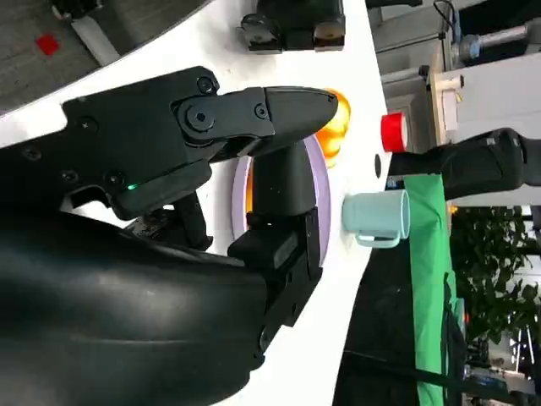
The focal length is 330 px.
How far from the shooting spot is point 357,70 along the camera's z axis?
62.8cm

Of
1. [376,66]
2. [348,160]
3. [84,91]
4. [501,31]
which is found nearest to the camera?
[84,91]

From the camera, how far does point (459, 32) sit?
2180 mm

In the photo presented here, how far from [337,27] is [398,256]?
2.697ft

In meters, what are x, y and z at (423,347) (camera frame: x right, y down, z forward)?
(0.366, 0.341, 0.792)

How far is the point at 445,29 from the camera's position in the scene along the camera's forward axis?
6.228ft

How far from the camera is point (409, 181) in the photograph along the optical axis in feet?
3.823

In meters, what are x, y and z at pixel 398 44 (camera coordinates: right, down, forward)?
(0.768, -0.974, 1.977)

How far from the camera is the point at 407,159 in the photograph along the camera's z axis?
56.87 inches

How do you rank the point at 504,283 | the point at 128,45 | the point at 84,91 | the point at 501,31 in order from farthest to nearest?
the point at 504,283 > the point at 501,31 > the point at 128,45 > the point at 84,91

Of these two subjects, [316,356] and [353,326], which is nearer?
[316,356]

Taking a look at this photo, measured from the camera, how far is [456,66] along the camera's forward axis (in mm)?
2036

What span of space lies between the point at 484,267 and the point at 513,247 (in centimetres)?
40.2

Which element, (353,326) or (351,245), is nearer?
(351,245)

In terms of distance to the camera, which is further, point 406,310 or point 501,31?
point 501,31

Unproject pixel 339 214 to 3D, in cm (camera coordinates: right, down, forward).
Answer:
(11.1, 1.4, 53.8)

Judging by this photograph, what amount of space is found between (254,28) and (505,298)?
4474 mm

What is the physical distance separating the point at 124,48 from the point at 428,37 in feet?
5.472

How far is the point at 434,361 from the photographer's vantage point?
0.802m

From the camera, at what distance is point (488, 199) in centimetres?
221.7

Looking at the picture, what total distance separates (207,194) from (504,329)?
453.8 centimetres

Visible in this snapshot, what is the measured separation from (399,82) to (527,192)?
1137 millimetres

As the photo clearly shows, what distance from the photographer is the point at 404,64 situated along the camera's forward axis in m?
1.931
